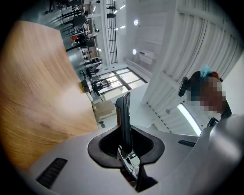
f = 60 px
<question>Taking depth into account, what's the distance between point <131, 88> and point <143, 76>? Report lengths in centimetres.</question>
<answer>I get 199 centimetres.</answer>
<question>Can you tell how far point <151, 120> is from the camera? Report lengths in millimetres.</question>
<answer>About 2668 millimetres from the camera.</answer>
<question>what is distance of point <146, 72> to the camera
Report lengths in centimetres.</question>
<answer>Roughly 456 centimetres.</answer>
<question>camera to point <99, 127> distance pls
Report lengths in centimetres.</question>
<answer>Roughly 238 centimetres from the viewpoint.</answer>
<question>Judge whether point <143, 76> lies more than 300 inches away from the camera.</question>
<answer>No</answer>
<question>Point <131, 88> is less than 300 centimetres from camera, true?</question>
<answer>No</answer>
